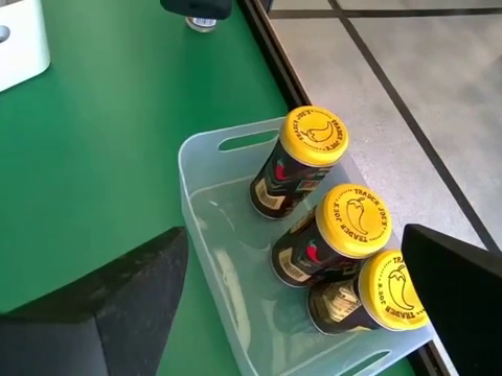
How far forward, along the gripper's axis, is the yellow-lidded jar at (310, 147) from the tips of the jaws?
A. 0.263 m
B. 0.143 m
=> B. 0.143 m
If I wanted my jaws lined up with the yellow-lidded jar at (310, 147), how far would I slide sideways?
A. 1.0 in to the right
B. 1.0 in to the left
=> A. 1.0 in to the right
